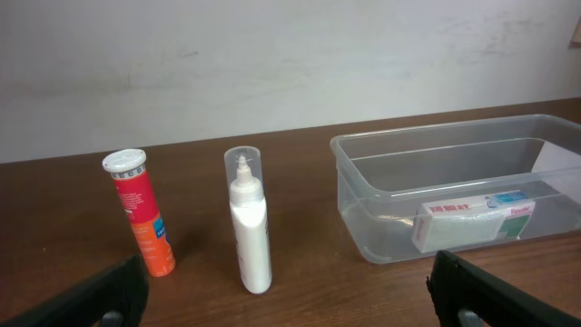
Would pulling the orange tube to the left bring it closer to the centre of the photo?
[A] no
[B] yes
A
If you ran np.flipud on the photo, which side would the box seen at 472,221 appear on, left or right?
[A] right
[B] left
A
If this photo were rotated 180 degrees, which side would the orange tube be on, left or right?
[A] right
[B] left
A
